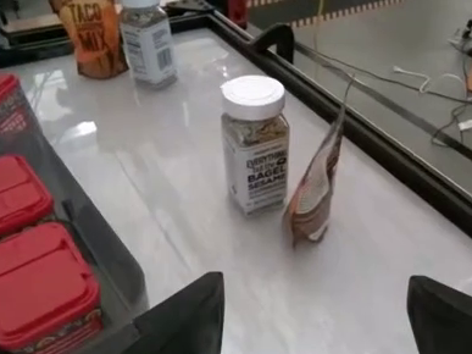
In my own camera frame, to point at the white-lidded jar at pixel <251, 139> I have to go up.
The orange-brown packet at pixel <312, 183> sits nineteen centimetres from the gripper's fingertips.
The arm's lateral step to align the jaws with the white-lidded jar at pixel <251, 139> is three centimetres left.
Along the tool axis, the white-lidded jar at pixel <251, 139> sits beyond the tool tip by twenty centimetres.
